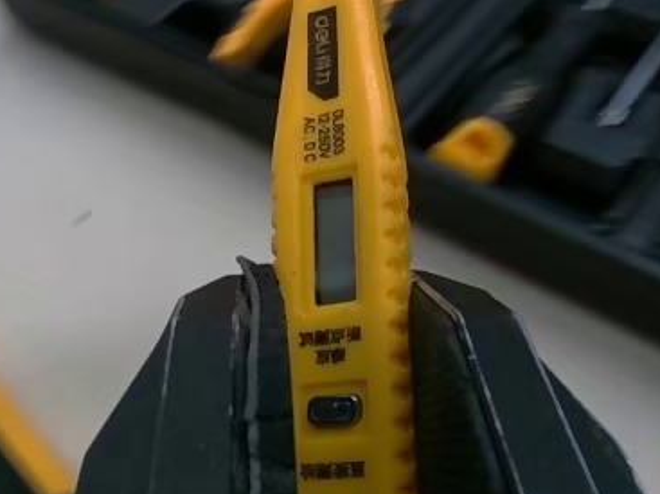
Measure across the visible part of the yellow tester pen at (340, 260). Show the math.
Real size ≈ 1.6 cm
Edges: (278, 263), (409, 257)
Apparent size = √((409 − 278)² + (263 − 257)²) = 131 px
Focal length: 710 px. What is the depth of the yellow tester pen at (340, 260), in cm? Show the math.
Distance from the camera = focal length × real size ÷ apparent size = 710 × 1.6 ÷ 131 = 8.7 cm
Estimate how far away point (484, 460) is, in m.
0.06
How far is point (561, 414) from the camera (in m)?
0.06
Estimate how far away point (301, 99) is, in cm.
9.3
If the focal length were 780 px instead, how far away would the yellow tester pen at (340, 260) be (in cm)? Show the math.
Distance from the camera = focal length × real size ÷ apparent size = 780 × 1.6 ÷ 131 = 9.5 cm
